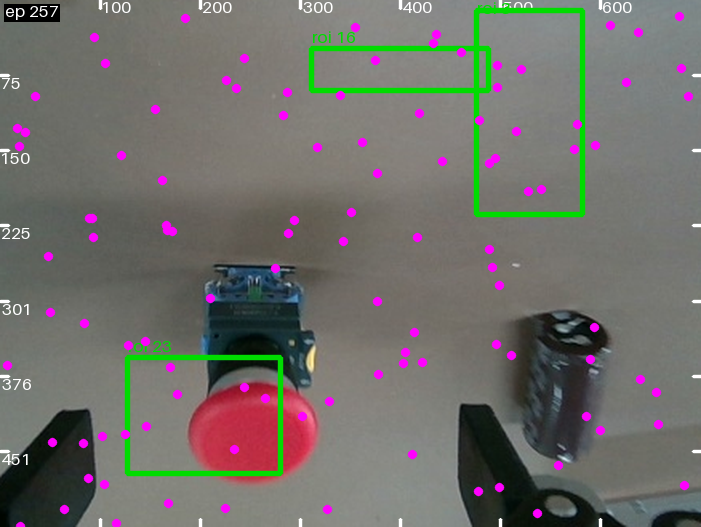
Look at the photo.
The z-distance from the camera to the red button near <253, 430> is 19 centimetres.
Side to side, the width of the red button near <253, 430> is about 4 centimetres.
